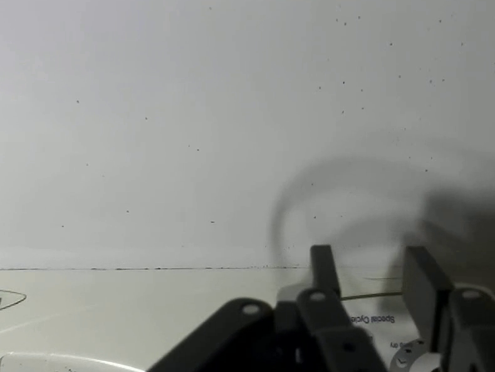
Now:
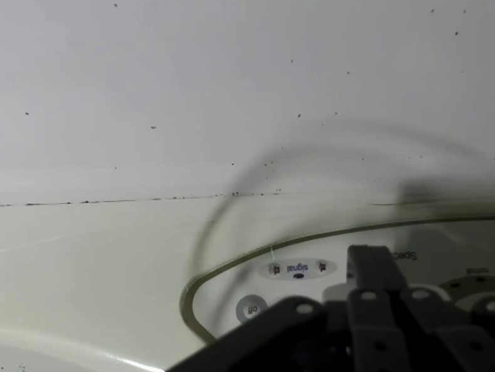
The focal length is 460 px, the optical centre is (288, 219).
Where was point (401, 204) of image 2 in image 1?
[387, 279]
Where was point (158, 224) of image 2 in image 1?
[210, 288]
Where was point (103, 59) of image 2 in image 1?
[186, 180]
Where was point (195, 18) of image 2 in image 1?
[250, 158]
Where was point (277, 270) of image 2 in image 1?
hidden
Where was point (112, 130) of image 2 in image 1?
[185, 223]
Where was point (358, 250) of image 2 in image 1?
on the gripper
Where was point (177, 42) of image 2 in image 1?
[236, 172]
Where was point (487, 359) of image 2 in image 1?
on the gripper
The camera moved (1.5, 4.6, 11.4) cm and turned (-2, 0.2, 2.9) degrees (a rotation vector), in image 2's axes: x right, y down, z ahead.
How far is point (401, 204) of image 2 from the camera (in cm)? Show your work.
Match in image 1: (387, 279)
Lens distortion: small
With the camera's turn undone = (387, 279) rotated by (2, -0.2, -2.9) degrees = (387, 258)
Parallax in y = 258 − 204 = 54 px
Pixels from centre = 258 − 219 = 39 px
Depth = (focal length × move down − pixels from centre × move ahead) ÷ parallax = (460 × 4.6 − 39 × 11.4) ÷ 54 = (2116 − 444.6) ÷ 54 = 1671.4 ÷ 54 = 31.0 cm
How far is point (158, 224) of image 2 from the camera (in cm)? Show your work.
Match in image 1: (210, 288)
Lens distortion: small
With the camera's turn undone = (210, 288) rotated by (2, -0.2, -2.9) degrees = (212, 276)
Parallax in x = 212 − 158 = 54 px
Pixels from centre = 212 − 288 = -76 px
Depth = (focal length × move right − pixels from centre × move ahead) ÷ parallax = (460 × 1.5 − (-76) × 11.4) ÷ 54 = (690 − (-866.4)) ÷ 54 = 1556.4 ÷ 54 = 28.8 cm
